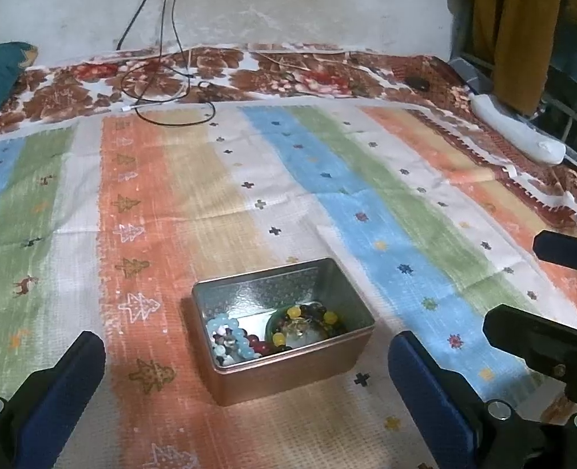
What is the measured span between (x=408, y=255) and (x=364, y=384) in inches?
8.50

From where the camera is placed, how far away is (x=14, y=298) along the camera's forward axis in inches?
11.84

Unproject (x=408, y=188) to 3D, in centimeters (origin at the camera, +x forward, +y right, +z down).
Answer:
(61.3, 22.0, -8.3)

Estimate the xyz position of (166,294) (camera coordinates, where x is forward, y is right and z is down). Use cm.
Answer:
(35.1, -12.8, 6.4)

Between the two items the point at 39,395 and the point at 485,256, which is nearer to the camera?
the point at 39,395

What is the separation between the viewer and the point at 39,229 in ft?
1.285

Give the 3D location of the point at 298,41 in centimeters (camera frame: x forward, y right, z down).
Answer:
(109.2, 5.0, -66.8)

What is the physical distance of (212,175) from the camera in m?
0.548

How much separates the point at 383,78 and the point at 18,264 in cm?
115.1

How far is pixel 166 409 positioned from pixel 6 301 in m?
0.232

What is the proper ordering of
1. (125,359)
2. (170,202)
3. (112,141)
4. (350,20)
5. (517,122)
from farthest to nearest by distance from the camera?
(350,20) → (517,122) → (112,141) → (170,202) → (125,359)

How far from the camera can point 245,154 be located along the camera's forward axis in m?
0.615

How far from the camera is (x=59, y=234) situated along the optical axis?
15.25 inches

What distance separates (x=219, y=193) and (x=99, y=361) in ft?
1.417

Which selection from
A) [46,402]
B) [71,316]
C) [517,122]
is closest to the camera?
[46,402]

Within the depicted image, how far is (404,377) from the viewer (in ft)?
0.325

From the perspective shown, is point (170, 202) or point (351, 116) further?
point (351, 116)

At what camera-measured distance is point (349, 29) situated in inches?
44.05

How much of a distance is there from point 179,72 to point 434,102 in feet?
2.739

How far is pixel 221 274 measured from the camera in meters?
0.394

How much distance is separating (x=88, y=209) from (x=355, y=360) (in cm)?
39.5

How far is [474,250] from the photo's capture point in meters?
0.496

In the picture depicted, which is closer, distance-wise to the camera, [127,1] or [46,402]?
[46,402]
